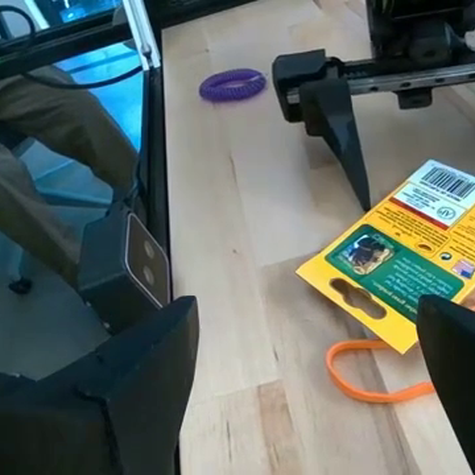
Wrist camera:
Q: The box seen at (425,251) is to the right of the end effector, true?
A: yep
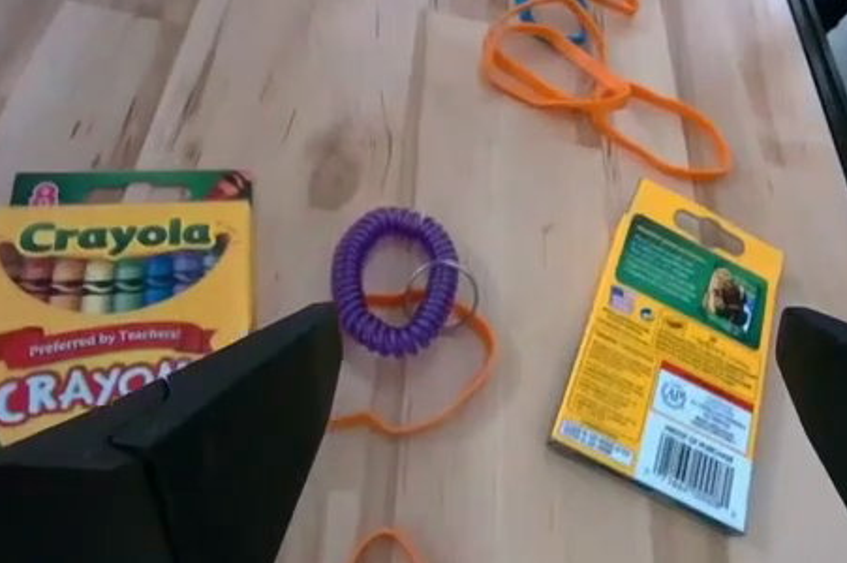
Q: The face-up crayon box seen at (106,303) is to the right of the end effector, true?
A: nope
